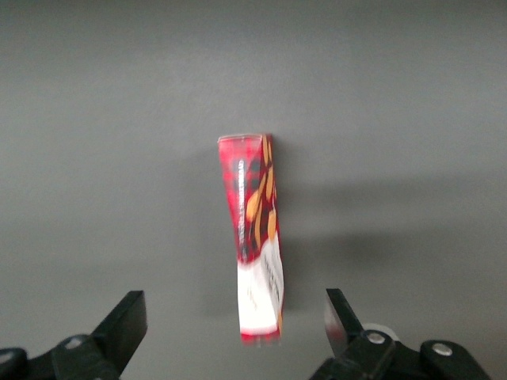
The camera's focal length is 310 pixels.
(1) Estimate the distance from the fingertips to the box at pixel (257, 237). Answer in inches.
Solution: 5.2
